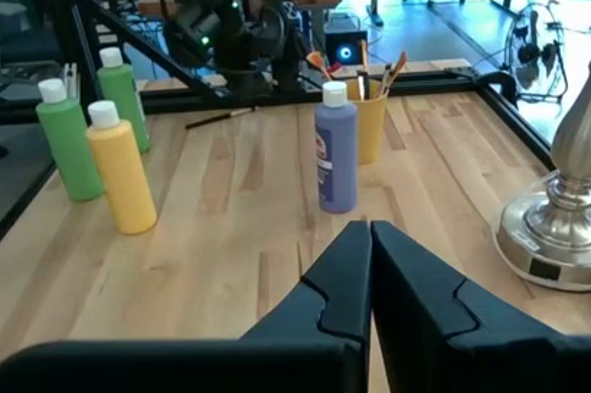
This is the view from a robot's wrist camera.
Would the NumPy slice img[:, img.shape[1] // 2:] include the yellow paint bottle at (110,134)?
No
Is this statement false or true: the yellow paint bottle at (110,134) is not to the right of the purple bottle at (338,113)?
True
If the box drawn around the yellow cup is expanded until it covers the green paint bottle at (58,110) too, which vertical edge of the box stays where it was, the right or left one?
Right
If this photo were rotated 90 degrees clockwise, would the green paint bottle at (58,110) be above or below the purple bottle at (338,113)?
Above
